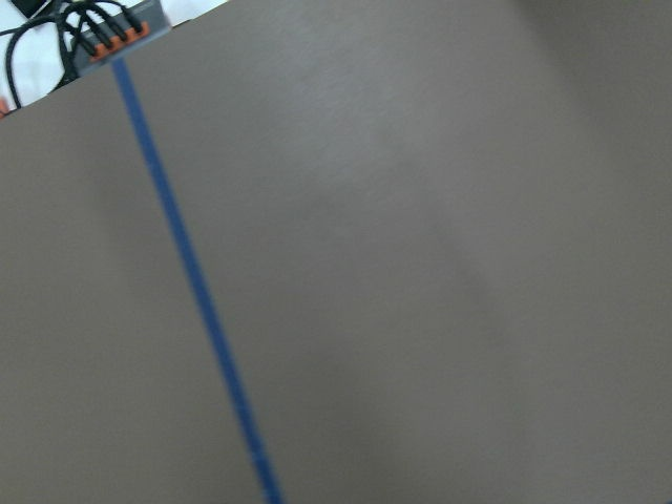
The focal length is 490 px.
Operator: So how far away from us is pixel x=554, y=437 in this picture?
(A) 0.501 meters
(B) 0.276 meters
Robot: B
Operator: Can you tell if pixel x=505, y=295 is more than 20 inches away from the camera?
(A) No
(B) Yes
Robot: A
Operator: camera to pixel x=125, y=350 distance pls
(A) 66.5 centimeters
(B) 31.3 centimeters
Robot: B
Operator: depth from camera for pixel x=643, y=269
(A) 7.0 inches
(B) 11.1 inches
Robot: B
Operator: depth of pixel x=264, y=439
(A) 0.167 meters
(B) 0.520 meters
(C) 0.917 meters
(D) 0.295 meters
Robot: D
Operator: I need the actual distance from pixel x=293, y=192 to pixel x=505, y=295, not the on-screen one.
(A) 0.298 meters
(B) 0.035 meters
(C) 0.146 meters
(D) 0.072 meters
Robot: C
